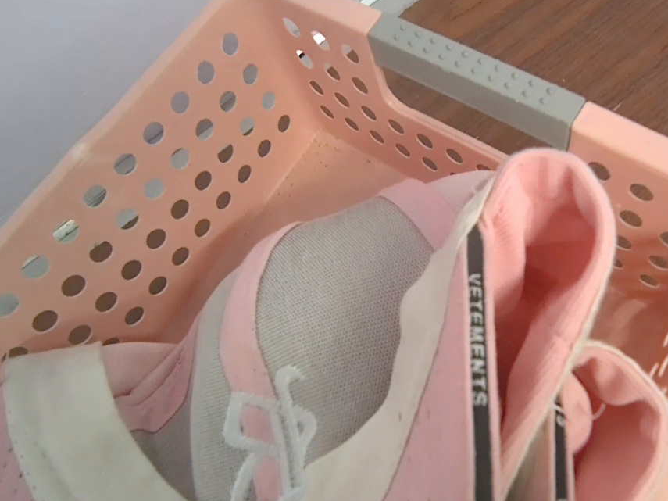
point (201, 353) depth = 0.18 m.
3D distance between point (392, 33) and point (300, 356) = 0.11 m.
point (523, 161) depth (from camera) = 0.09 m.
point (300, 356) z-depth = 0.17 m.
